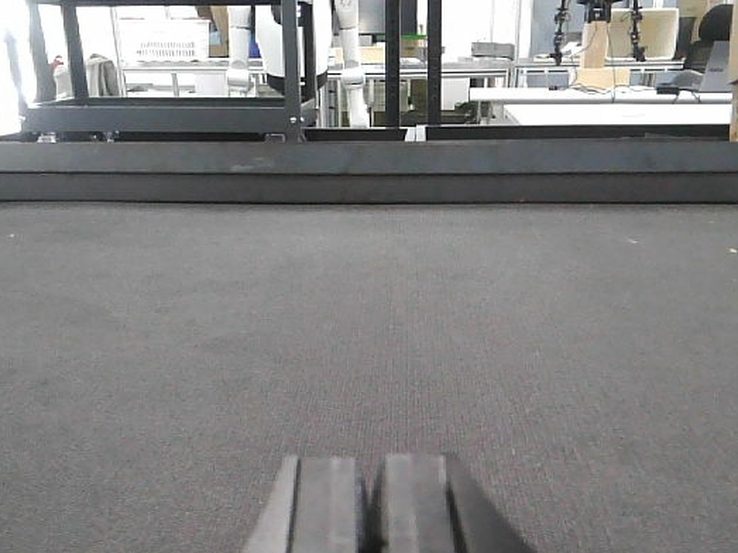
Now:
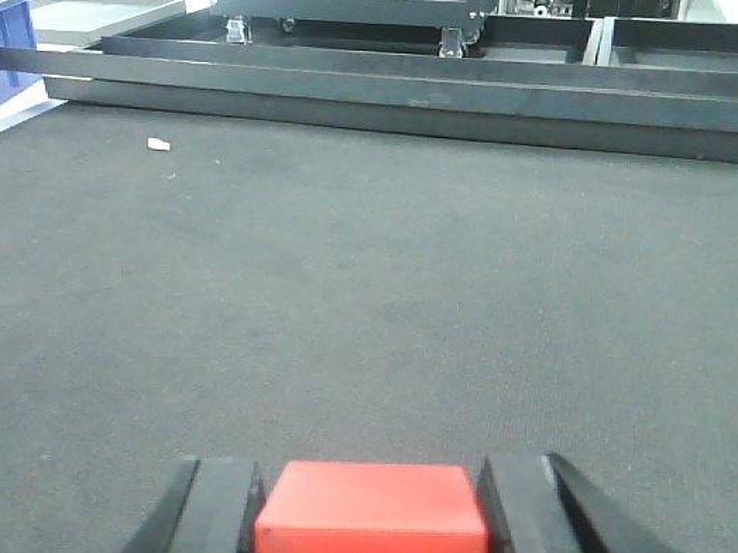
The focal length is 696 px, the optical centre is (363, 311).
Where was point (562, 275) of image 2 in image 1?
[408, 296]
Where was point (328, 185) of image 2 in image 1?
[145, 246]
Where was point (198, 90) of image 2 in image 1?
out of view
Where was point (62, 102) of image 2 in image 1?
out of view
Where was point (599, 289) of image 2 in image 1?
[448, 303]
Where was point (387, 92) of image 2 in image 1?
[206, 160]
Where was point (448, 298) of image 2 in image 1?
[286, 326]
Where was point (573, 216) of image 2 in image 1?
[412, 250]
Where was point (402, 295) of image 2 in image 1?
[234, 329]
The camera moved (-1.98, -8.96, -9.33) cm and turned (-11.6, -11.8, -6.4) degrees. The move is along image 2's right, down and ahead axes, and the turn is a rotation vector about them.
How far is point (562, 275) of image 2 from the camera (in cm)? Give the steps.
Same point in image 1: (408, 296)
Lens distortion: small
With the camera's turn undone = (408, 296) rotated by (11.6, 11.8, 6.4) degrees = (569, 163)
Parallax in y = 163 - 275 = -112 px
Pixels from centre = 163 - 311 = -148 px
Depth = (focal length × move down - pixels from centre × move ahead) / parallax = (696 × (-8.96) - (-148) × (-9.33)) / (-112) = (-6236.16 - 1380.84) / (-112) = -7617 / (-112) = 68.0 cm
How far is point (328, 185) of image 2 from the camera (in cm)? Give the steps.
Same point in image 1: (145, 246)
Lens distortion: small
With the camera's turn undone = (145, 246) rotated by (11.6, 11.8, 6.4) degrees = (306, 88)
Parallax in y = 88 - 185 = -97 px
Pixels from centre = 88 - 311 = -223 px
Depth = (focal length × move down - pixels from centre × move ahead) / parallax = (696 × (-8.96) - (-223) × (-9.33)) / (-97) = (-6236.16 - 2080.59) / (-97) = -8316.75 / (-97) = 85.7 cm
